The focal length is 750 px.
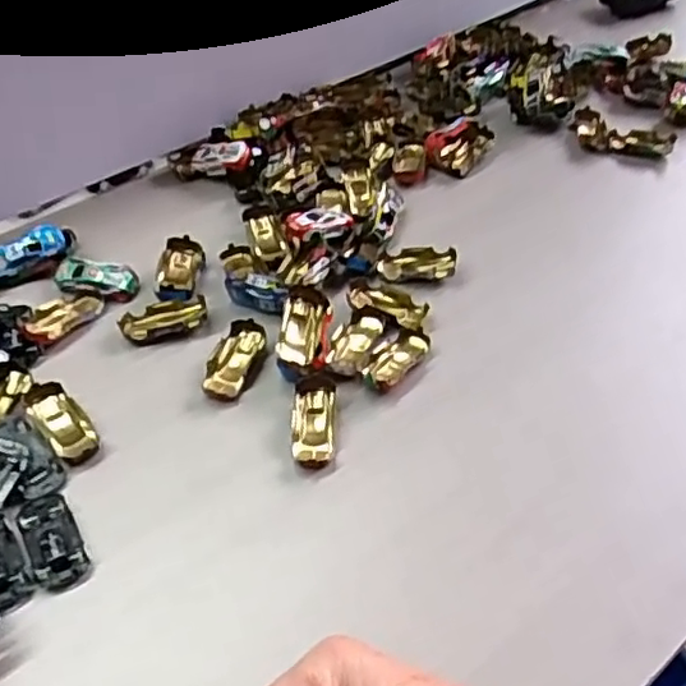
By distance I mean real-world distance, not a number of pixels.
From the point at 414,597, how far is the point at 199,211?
1.322 ft

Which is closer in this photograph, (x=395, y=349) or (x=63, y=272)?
(x=395, y=349)

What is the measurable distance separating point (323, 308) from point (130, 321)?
14.7 centimetres

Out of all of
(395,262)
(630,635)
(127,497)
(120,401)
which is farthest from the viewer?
(395,262)

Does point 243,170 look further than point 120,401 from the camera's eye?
Yes

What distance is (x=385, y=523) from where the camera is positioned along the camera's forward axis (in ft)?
1.485

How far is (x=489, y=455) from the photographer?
1.592ft

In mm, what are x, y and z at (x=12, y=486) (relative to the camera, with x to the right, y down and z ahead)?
(-202, 89, 476)

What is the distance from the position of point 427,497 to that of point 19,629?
9.58 inches

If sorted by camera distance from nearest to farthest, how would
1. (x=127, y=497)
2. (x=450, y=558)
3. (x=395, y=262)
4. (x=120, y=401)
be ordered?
(x=450, y=558) < (x=127, y=497) < (x=120, y=401) < (x=395, y=262)

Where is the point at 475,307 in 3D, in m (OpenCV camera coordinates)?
(0.105, -0.028, 0.594)

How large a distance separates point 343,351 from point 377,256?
10.5 centimetres

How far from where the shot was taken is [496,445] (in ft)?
1.613

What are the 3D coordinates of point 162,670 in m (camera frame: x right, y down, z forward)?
(-0.097, 0.177, 0.402)

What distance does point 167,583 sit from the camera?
1.423 feet

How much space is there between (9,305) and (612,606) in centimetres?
47.6

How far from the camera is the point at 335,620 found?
16.09 inches

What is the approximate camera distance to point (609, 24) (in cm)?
91.0

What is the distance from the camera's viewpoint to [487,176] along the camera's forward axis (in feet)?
2.296

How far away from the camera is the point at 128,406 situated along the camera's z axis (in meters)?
0.528

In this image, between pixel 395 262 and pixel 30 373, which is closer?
pixel 30 373

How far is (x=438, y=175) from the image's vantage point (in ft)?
2.291
